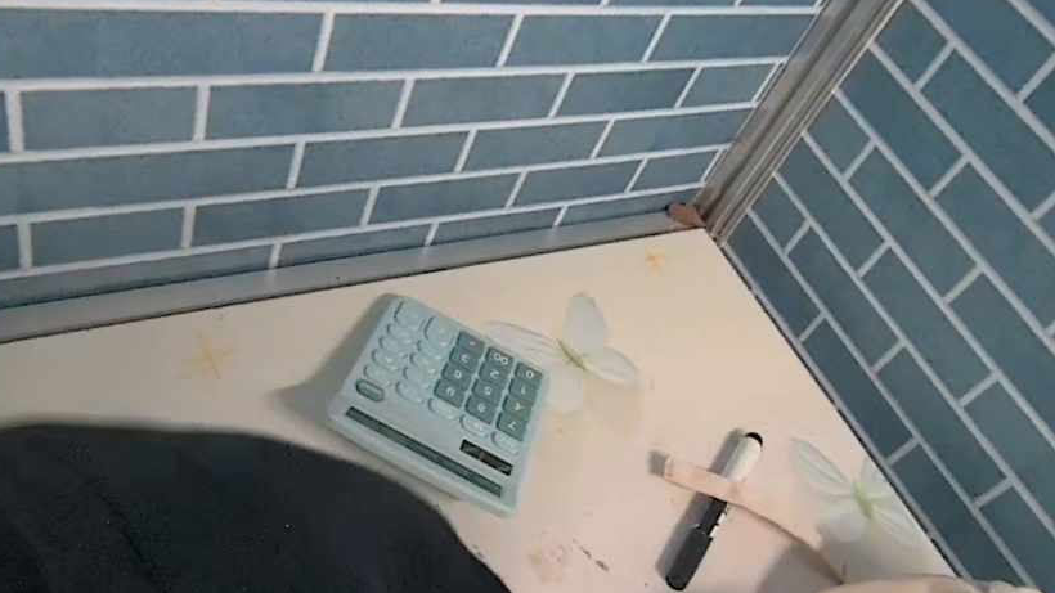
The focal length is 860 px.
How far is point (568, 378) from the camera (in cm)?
61.2
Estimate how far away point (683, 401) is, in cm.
64.4
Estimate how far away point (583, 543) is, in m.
0.541
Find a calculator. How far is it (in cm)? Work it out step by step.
Position in the image: (436, 404)
Edges: (356, 358), (529, 449)
Apparent size = √((529 − 356)² + (449 − 358)²) = 195 px
Physical size ≈ 11.9 cm
Depth = focal length × physical size / apparent size = 860 × 11.9 / 195 = 52.5 cm
